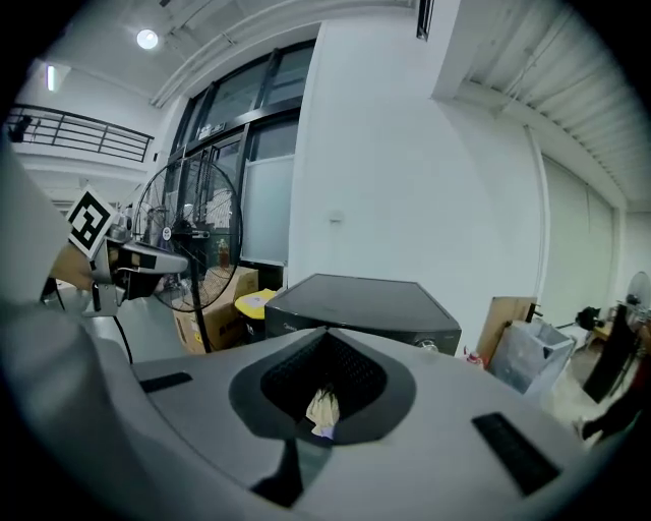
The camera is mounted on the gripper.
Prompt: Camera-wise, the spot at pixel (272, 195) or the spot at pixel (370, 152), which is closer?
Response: The spot at pixel (370, 152)

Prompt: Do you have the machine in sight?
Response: Yes

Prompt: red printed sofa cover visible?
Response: No

